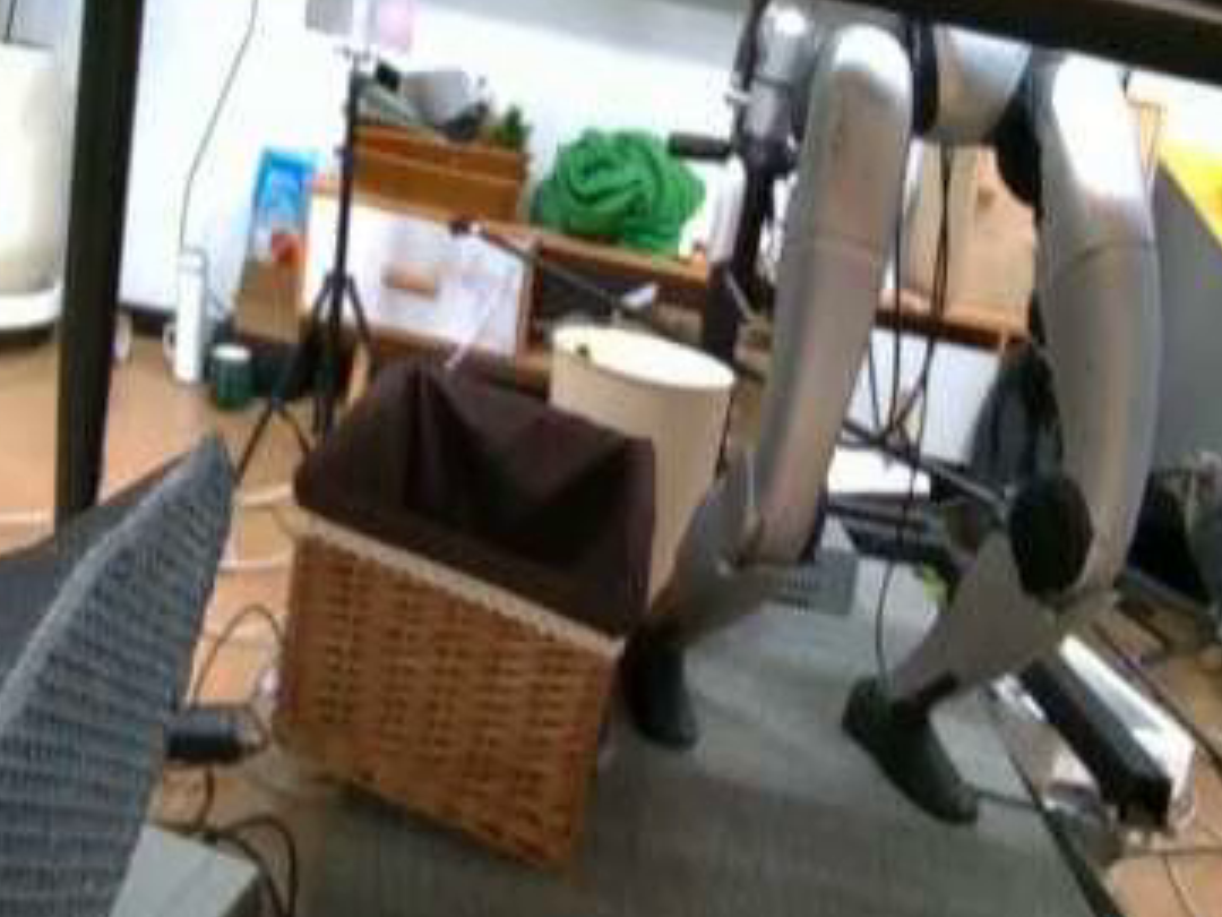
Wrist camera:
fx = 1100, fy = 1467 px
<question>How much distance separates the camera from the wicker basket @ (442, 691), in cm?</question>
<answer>98.8</answer>
